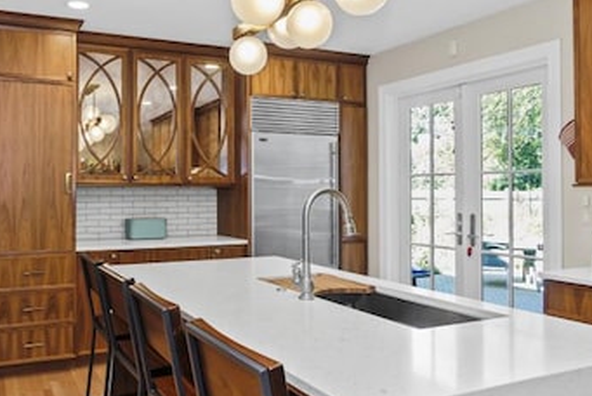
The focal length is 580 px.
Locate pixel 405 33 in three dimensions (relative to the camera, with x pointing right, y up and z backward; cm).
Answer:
(82, 126, -465)

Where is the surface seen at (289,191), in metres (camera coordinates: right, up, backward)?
(-0.08, 0.05, -4.94)

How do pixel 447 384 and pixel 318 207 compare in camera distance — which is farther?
pixel 318 207

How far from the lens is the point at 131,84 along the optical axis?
4.46m

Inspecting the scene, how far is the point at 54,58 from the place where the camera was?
3.95 m

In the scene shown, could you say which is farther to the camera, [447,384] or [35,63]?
[35,63]

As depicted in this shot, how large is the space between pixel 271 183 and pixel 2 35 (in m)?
2.32

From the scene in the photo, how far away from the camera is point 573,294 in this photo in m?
3.02

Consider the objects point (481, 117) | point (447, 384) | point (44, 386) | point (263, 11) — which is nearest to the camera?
point (447, 384)

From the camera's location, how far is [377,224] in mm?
5202

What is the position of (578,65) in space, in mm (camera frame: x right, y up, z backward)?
(1480, 706, -3341)

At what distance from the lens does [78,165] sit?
4229mm

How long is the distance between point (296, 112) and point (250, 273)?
2472 mm

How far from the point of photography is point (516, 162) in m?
4.16

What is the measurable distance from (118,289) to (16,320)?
1.95 meters

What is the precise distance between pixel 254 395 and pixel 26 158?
10.5 feet

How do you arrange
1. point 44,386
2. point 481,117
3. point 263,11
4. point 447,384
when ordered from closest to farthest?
point 447,384, point 263,11, point 44,386, point 481,117

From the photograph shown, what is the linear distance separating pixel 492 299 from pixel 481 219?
0.57 metres

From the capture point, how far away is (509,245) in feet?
13.8

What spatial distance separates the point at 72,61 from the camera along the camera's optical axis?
13.2ft

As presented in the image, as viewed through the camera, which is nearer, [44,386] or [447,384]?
[447,384]

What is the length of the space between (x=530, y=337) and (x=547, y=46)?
2.68m

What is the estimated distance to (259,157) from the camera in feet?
15.8
